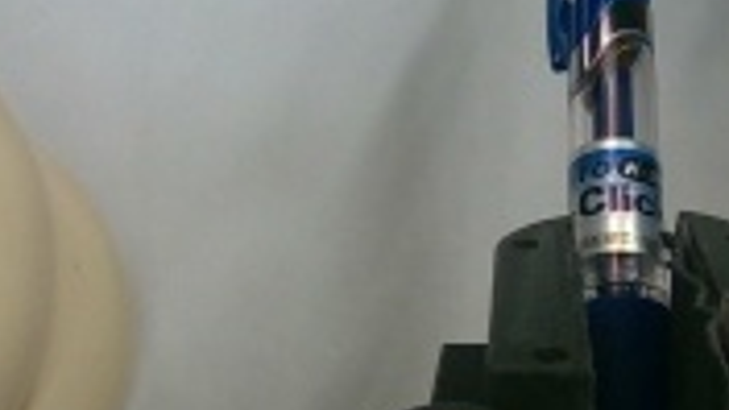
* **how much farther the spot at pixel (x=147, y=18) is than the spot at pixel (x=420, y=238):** 1.2 inches
